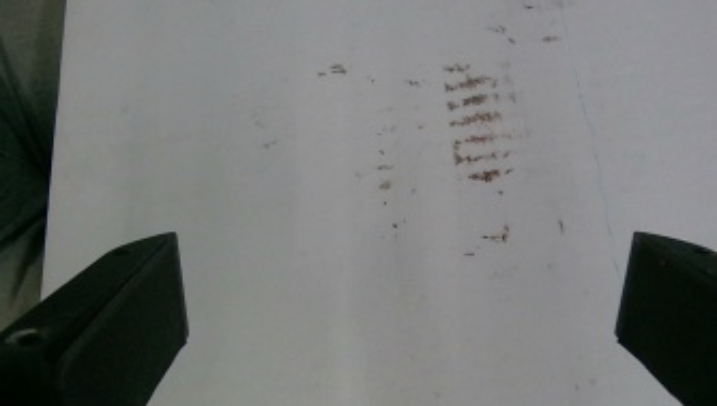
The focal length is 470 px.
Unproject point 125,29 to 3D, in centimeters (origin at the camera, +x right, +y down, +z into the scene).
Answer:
(-13.8, -10.3, 28.0)

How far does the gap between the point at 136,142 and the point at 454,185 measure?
0.580 feet

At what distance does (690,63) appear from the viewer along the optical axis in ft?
0.889

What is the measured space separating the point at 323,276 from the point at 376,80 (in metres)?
0.115

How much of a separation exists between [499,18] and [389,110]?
0.089 meters

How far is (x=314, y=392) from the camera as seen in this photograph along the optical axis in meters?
0.225

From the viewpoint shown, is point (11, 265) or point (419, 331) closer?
point (419, 331)

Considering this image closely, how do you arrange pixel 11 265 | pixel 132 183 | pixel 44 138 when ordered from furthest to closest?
pixel 44 138, pixel 11 265, pixel 132 183

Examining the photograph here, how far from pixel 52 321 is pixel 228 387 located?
0.586 feet

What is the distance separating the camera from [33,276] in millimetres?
359

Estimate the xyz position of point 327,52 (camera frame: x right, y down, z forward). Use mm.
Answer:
(-18, -87, 274)

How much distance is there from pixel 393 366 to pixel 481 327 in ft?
0.159

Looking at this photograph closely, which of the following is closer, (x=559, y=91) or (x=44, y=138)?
(x=559, y=91)

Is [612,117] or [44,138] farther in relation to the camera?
[44,138]

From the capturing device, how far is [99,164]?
257 mm

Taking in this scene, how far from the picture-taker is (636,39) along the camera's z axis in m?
0.275

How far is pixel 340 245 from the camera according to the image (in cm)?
24.4

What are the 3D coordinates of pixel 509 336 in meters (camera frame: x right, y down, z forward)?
(0.076, 0.067, 0.231)

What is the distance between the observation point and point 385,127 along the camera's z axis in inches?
10.29

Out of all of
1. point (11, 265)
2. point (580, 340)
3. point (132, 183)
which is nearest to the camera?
point (580, 340)

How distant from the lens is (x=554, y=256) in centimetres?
24.2

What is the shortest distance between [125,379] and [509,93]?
0.246 meters

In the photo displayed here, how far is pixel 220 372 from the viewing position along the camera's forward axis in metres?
0.227
